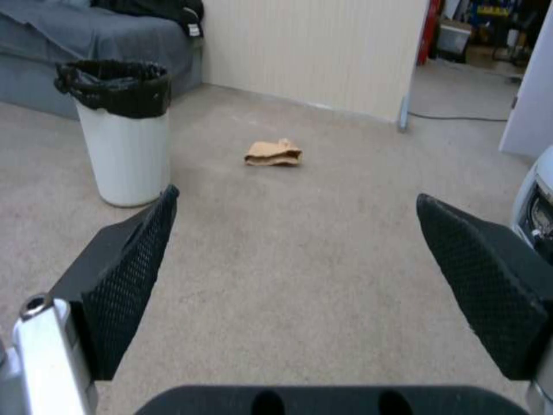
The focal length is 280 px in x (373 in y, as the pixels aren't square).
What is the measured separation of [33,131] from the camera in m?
1.081

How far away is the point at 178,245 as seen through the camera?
0.680m

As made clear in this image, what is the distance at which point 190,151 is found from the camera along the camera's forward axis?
1.064m

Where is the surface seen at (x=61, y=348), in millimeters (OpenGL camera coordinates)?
(-48, -23, -62)

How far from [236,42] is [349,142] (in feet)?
2.816

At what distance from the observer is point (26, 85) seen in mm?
1202

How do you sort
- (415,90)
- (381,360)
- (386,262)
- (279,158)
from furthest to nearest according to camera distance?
(415,90), (279,158), (386,262), (381,360)

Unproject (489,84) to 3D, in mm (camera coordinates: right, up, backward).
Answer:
(2104, 926, -2773)

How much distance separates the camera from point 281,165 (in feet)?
3.433

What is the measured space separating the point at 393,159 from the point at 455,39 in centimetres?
343.6

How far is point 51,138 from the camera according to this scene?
3.429 ft

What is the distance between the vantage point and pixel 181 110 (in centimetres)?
138.7

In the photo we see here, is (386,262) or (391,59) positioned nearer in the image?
(386,262)

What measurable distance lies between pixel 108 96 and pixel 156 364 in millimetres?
458

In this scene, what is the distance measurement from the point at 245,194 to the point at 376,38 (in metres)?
1.065

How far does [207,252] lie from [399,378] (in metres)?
0.443

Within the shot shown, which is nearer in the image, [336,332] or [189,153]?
[336,332]

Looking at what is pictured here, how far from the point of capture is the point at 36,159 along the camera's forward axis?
92.8 cm

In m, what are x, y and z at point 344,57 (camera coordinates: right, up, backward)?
(0.362, 0.619, -1.535)

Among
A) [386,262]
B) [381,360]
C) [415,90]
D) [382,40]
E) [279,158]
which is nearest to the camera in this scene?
[381,360]

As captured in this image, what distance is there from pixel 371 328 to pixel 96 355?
0.551 meters

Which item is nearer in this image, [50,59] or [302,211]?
[302,211]

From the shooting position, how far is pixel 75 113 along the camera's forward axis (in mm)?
1182
